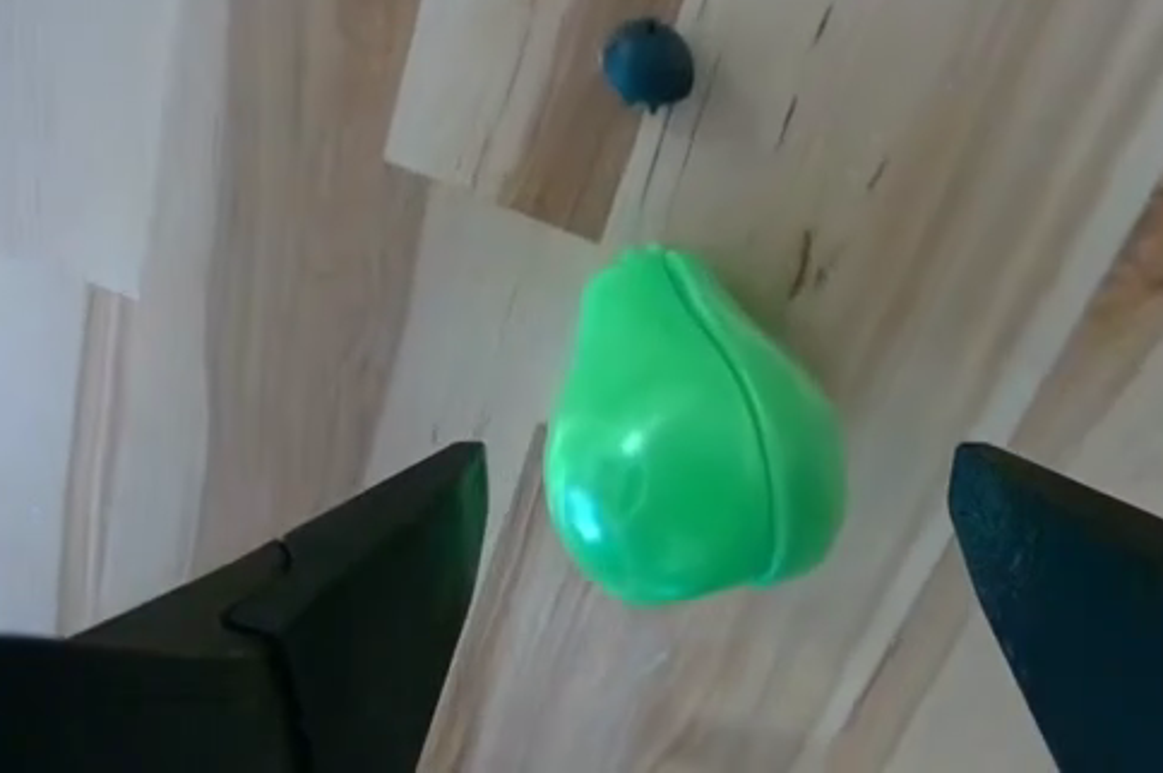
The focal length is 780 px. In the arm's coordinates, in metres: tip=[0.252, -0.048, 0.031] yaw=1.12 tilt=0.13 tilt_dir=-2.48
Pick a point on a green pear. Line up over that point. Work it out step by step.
Green pear: pixel (690, 438)
Where the gripper would land: (739, 468)
Gap right in the image ≈ -0.008 m
Gap up in the image ≈ 0.004 m
Image right, in the arm's axes = (cos(yaw), sin(yaw)) = (cos(1.12), sin(1.12)) = (0.436, 0.900)
Image up, in the arm's axes = (-sin(yaw), cos(yaw)) = (-0.900, 0.436)
Move = gap right × image right + gap up × image up = -0.008 × (0.436, 0.900) + 0.004 × (-0.900, 0.436) = (-0.007, -0.005) m
Goal = tip + move = (0.252, -0.048) + (-0.007, -0.005) = (0.245, -0.053) m
Length of the move = √((-0.007)² + (-0.005)²) = 0.009 m
Lined up before moving (within 0.02 m)? 0.009 < 0.02, so yes
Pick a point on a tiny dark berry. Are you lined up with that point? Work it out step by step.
Tiny dark berry: pixel (647, 66)
Where the gripper would land: (739, 468)
Gap right in the image ≈ -0.017 m
Gap up in the image ≈ 0.057 m
Image right, in the arm's axes = (cos(yaw), sin(yaw)) = (cos(1.12), sin(1.12)) = (0.436, 0.900)
Image up, in the arm's axes = (-sin(yaw), cos(yaw)) = (-0.900, 0.436)
Move = gap right × image right + gap up × image up = -0.017 × (0.436, 0.900) + 0.057 × (-0.900, 0.436) = (-0.059, 0.010) m
Goal = tip + move = (0.252, -0.048) + (-0.059, 0.010) = (0.193, -0.038) m
Length of the move = √((-0.059)² + 0.010²) = 0.060 m
Lined up (within 0.02 m)? 0.060 ≥ 0.02, so no
